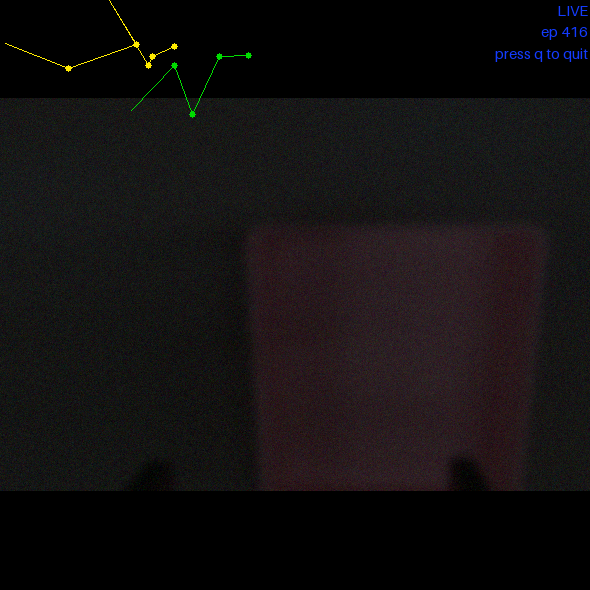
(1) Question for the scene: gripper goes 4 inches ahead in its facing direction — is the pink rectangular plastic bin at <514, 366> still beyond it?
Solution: Yes.
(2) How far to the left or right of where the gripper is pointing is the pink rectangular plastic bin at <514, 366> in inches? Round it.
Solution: Right 7 inches.
